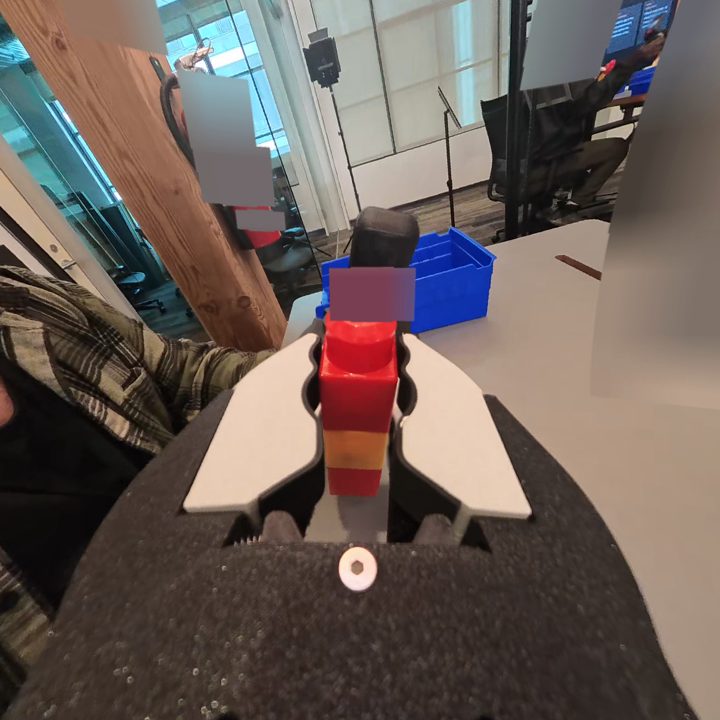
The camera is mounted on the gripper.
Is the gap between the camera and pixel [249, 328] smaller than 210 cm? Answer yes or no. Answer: yes
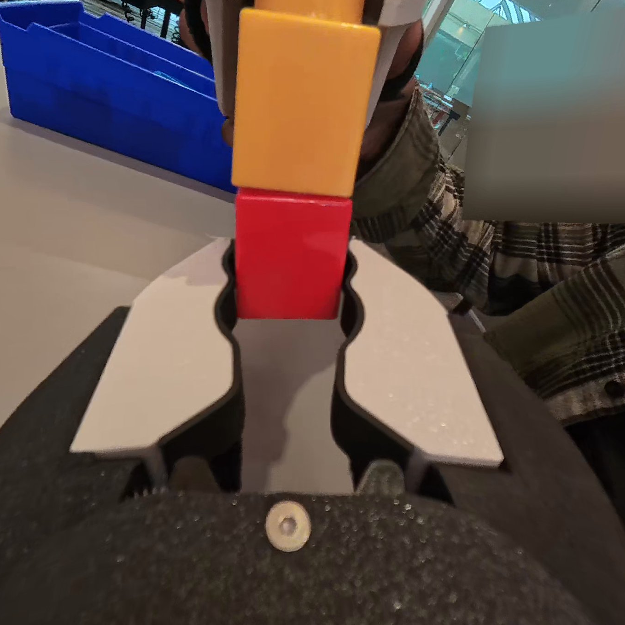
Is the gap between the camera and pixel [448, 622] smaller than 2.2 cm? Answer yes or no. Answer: no
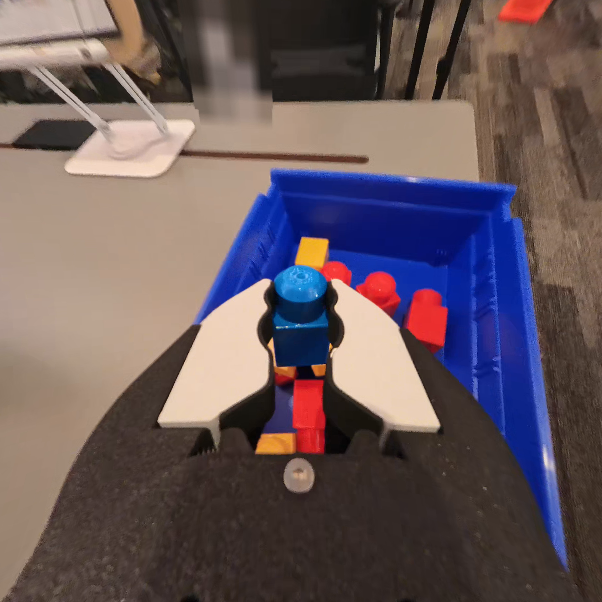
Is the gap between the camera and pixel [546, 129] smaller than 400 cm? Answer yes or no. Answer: yes
